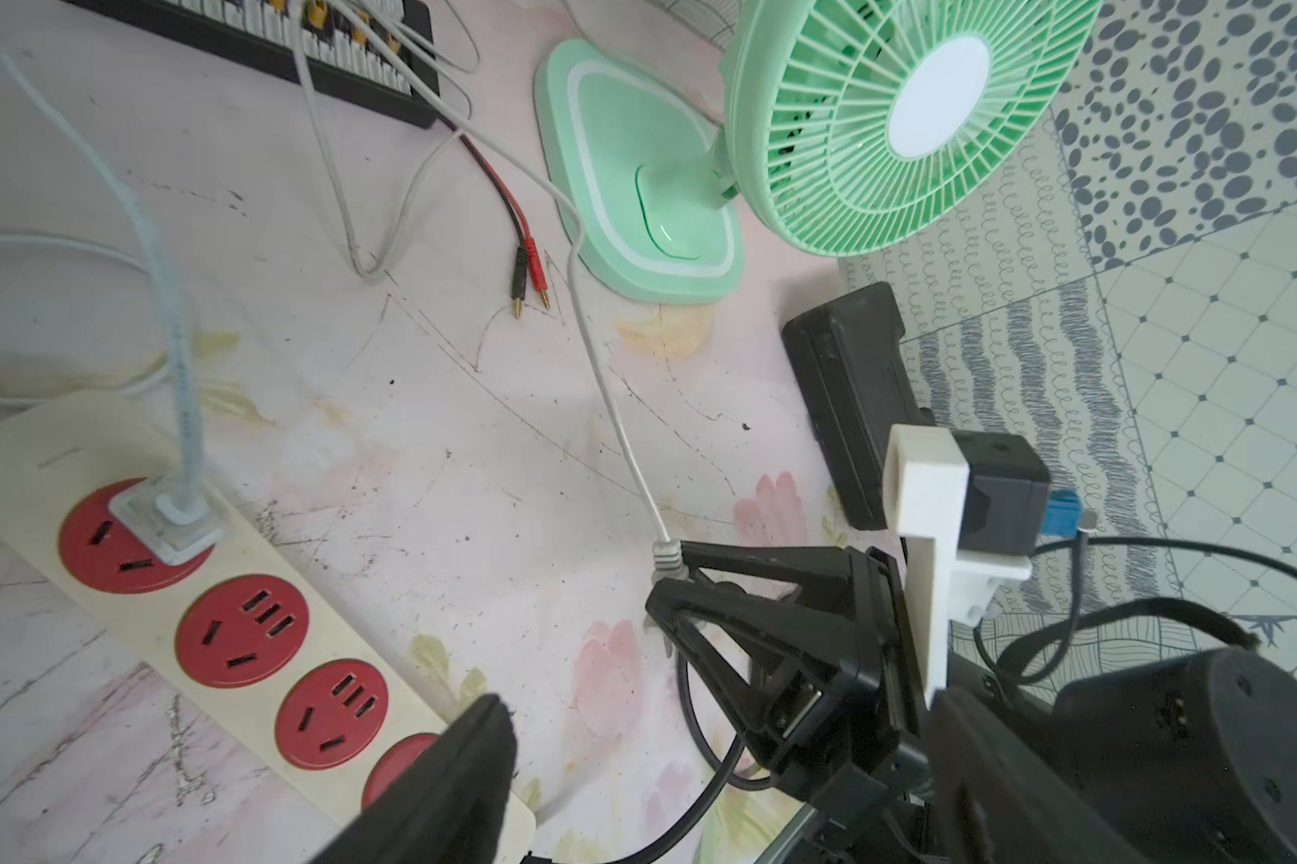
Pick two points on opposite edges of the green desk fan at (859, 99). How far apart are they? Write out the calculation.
Real size ≈ 32.8 cm
Opposite edges: (566, 191), (1090, 27)
Apparent size = √((1090 - 566)² + (191 - 27)²) = 549 px
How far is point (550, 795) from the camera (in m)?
0.289
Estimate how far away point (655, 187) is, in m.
0.413
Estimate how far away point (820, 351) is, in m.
0.530
